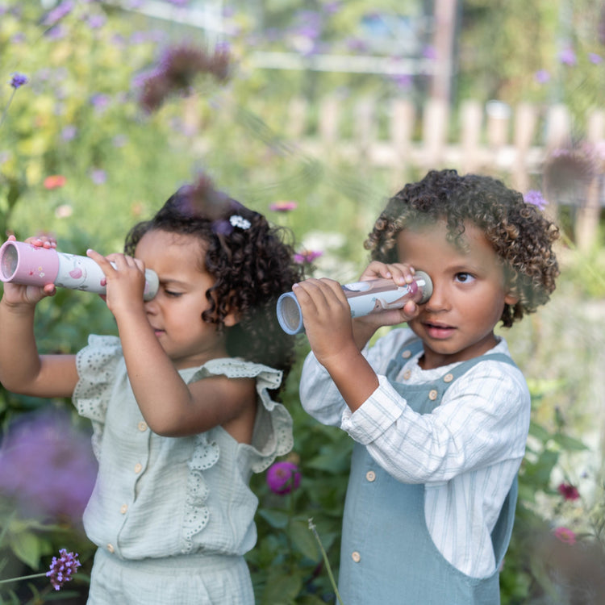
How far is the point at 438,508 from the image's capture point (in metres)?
1.25

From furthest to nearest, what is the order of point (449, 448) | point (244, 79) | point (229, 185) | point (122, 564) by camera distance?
point (244, 79) > point (229, 185) > point (122, 564) > point (449, 448)

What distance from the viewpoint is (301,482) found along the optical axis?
1680 mm

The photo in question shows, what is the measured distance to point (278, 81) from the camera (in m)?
6.98

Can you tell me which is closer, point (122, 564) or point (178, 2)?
point (122, 564)

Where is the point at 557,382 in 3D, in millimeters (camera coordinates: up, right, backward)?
(-195, 618, -1923)

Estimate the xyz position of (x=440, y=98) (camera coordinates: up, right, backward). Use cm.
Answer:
(195, 132, -756)

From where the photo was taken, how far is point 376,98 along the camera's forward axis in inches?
308

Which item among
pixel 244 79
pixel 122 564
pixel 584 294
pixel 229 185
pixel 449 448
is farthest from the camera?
pixel 244 79

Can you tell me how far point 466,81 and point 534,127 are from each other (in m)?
5.70

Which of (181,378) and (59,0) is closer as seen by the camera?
(181,378)

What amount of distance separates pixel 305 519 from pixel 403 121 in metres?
4.04

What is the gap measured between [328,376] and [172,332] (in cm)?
28

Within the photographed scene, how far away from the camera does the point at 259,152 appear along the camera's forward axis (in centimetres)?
477

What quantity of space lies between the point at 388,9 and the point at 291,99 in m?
3.67

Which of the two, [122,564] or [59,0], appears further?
[59,0]

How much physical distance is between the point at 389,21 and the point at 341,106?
135 inches

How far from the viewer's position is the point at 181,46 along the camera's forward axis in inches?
56.9

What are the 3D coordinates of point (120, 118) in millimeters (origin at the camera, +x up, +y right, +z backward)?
(968, -959, -4180)

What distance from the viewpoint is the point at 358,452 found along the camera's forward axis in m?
1.40

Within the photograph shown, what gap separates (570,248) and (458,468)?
0.70m

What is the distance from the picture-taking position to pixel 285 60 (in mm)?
7695

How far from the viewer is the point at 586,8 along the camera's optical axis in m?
1.82
